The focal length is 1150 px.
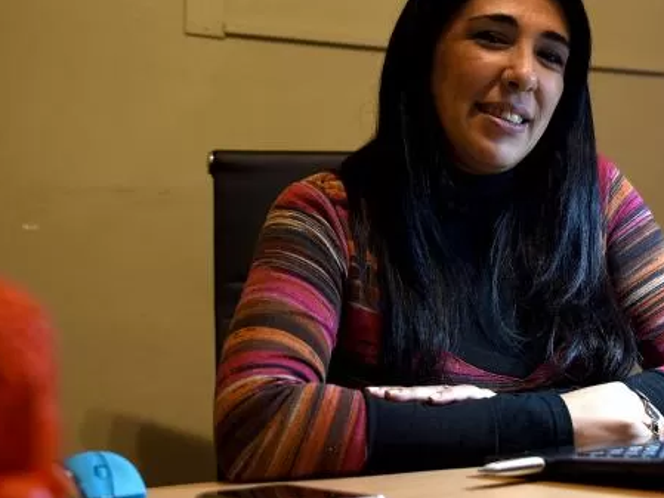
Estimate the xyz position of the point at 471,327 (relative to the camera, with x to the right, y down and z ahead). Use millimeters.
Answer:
(171, 96, 1411)

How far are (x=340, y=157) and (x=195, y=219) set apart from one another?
20.0 inches

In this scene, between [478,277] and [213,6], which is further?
[213,6]

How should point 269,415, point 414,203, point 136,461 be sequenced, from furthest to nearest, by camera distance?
point 136,461 → point 414,203 → point 269,415

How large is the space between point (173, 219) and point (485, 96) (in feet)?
2.47

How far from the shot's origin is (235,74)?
6.90 ft

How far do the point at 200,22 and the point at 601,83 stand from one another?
888mm

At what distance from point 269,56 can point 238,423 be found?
1.13m

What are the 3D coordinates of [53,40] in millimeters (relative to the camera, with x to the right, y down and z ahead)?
(-461, -350, 1982)

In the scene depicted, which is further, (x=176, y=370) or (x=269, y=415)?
(x=176, y=370)

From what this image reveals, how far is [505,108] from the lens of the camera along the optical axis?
57.8 inches

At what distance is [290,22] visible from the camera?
7.01 feet

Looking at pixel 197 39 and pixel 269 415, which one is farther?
pixel 197 39

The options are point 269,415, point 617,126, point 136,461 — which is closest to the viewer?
point 269,415

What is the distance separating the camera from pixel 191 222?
206cm

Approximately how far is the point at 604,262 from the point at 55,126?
97 centimetres

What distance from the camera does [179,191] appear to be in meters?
2.06

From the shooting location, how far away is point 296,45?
2.16 meters

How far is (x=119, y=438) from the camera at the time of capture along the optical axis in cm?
200

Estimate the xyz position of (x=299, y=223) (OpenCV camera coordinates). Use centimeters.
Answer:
(-4, -3, 134)

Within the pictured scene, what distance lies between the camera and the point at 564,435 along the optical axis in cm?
107

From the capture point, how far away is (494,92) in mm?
1473

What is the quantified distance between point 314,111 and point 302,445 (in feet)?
3.89
